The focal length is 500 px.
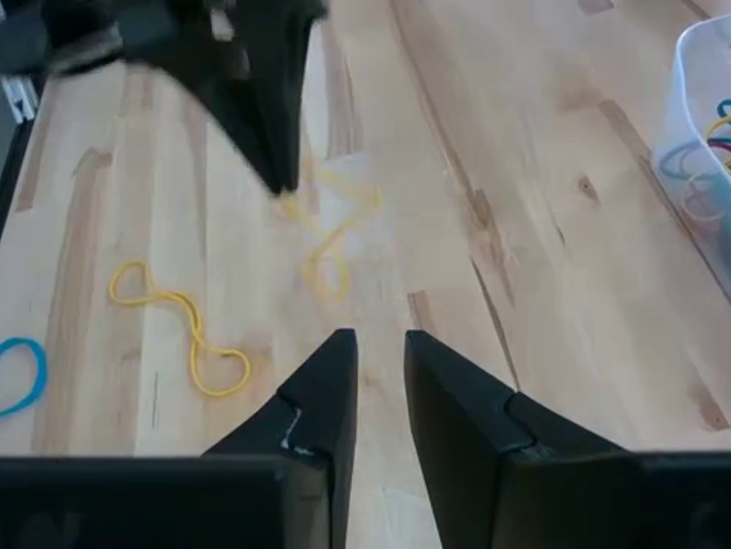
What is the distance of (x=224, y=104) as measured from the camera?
0.631ft

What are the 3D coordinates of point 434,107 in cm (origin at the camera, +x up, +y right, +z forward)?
(12.8, 5.3, 38.3)

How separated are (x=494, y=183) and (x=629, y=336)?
0.127 meters

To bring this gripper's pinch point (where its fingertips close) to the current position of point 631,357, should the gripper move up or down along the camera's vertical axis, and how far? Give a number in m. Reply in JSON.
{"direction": "down", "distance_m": 0.025}

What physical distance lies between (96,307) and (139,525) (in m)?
0.357

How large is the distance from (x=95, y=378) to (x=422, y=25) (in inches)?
15.29

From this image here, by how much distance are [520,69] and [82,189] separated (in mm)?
373

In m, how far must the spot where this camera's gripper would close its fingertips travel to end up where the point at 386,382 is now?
0.175

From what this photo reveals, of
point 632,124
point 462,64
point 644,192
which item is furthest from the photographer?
point 462,64

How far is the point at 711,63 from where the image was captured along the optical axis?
1.164ft

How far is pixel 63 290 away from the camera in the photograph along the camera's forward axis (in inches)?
14.11

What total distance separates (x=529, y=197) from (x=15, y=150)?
47.1 cm

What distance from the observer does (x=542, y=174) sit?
332 millimetres

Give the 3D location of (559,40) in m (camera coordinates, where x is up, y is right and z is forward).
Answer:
(0.185, 0.153, 0.395)

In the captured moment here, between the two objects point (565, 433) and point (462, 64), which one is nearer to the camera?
point (565, 433)

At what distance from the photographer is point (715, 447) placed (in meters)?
0.236

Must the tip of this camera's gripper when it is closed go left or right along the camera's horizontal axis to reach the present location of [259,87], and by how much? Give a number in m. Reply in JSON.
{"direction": "left", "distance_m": 0.046}

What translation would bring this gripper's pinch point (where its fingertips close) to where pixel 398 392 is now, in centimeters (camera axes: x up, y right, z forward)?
(-4.7, 1.2, 16.5)

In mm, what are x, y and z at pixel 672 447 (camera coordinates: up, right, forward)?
(-81, 144, 239)

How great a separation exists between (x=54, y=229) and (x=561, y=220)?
385 mm

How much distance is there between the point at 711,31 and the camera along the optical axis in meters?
0.275

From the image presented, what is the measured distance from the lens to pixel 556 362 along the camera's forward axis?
0.268 metres

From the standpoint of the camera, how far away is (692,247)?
0.287m

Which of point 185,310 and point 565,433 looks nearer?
point 565,433

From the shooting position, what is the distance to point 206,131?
0.421 meters

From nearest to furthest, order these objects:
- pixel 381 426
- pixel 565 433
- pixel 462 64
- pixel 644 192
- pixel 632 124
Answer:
pixel 565 433, pixel 381 426, pixel 644 192, pixel 632 124, pixel 462 64

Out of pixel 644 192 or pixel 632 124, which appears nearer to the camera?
pixel 644 192
